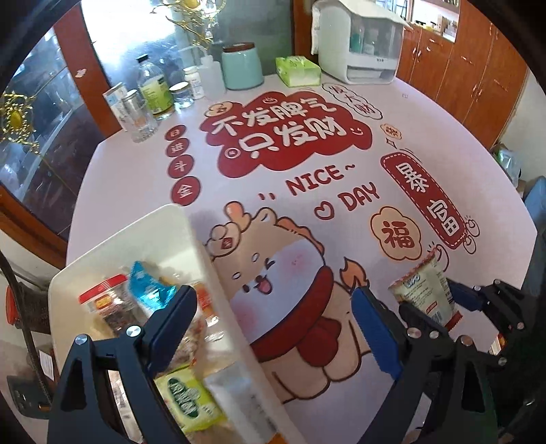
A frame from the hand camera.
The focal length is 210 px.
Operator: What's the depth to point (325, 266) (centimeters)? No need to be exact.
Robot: 24 centimeters.
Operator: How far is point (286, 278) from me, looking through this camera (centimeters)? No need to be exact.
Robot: 24 centimeters.
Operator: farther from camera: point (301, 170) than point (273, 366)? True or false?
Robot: True.
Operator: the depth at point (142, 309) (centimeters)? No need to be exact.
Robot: 19 centimeters.
